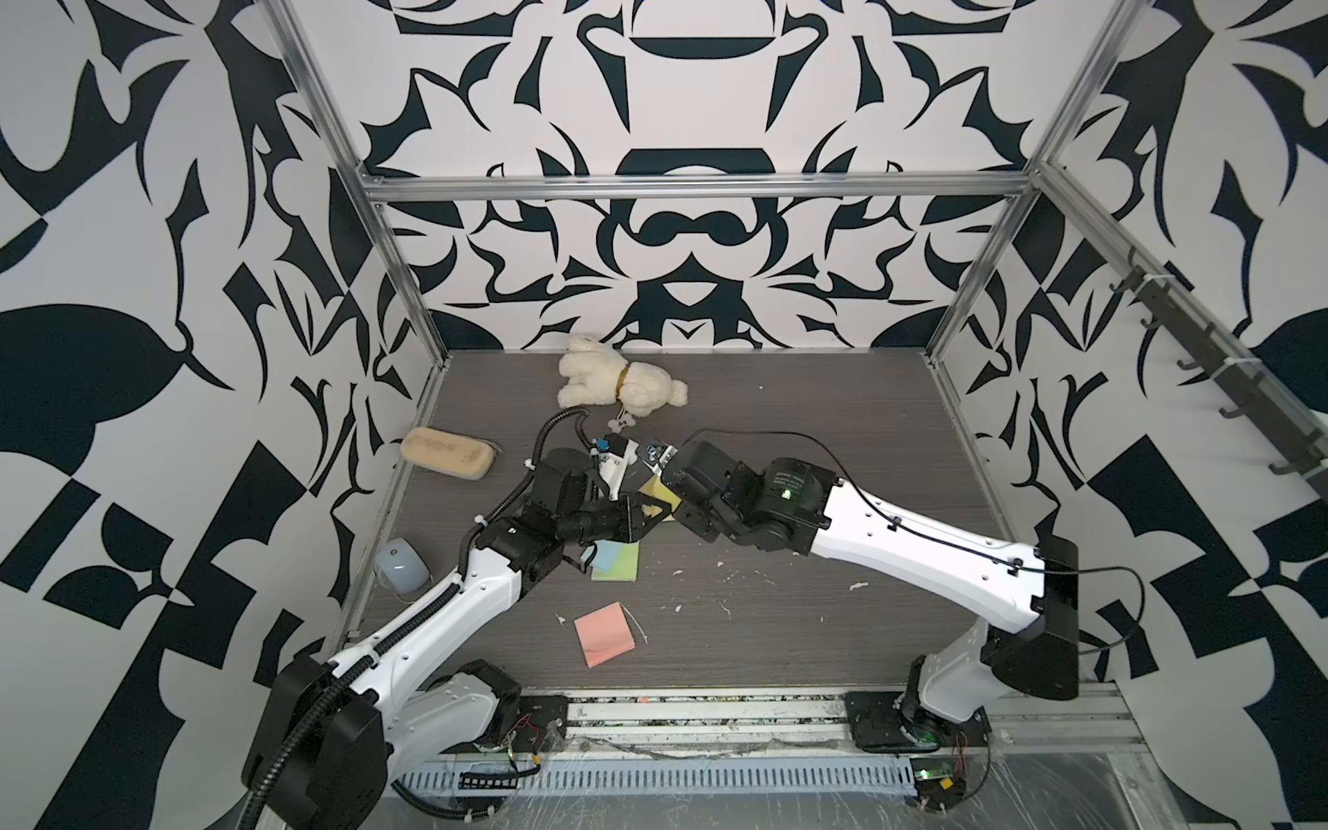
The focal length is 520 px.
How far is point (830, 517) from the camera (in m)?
0.471
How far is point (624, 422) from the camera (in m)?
1.087
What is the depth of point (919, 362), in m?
1.229
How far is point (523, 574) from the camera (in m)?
0.556
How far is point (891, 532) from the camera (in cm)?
46.0
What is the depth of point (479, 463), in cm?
99.0
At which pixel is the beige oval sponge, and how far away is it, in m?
(465, 456), 0.990 m
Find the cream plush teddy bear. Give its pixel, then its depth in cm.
(591, 371), 105.3 cm
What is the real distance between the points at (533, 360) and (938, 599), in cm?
97.4
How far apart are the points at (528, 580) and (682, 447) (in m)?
0.227
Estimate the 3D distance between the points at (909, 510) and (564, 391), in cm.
75.4
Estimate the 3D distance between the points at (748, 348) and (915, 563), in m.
0.862
